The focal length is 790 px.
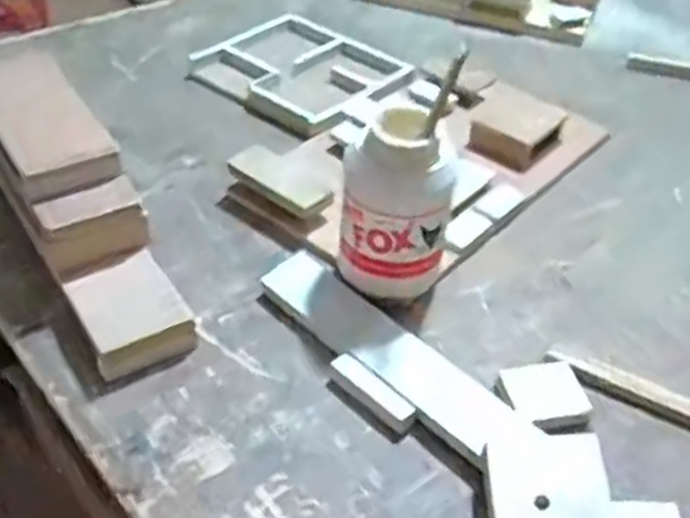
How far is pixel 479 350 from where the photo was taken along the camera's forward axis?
0.704 metres

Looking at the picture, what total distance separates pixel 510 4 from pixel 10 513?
1.533 meters

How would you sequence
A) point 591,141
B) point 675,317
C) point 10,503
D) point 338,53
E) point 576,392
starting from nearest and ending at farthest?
point 576,392, point 675,317, point 591,141, point 338,53, point 10,503

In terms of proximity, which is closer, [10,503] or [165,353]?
[165,353]

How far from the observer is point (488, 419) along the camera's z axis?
603 millimetres

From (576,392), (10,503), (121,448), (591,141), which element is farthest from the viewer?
(10,503)

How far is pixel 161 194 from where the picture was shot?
2.787 ft

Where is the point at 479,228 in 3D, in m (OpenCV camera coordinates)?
(0.139, -0.032, 0.813)

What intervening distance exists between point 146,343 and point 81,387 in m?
0.062

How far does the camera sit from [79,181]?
693 millimetres

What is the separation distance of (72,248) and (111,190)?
61mm

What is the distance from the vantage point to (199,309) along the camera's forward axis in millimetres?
721

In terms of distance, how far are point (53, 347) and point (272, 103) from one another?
453mm

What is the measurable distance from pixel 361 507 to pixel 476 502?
0.086 meters

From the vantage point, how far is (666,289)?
785 millimetres

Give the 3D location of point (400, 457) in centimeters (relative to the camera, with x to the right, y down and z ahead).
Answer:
(4.3, 15.5, 61.1)

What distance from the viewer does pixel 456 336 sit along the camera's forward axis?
711 millimetres

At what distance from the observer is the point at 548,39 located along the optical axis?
4.038ft

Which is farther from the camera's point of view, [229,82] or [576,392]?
[229,82]

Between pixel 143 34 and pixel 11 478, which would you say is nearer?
pixel 143 34

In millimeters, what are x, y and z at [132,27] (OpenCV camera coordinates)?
(-312, -340, 1171)

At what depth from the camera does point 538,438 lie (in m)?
0.583

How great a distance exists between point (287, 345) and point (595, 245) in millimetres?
357
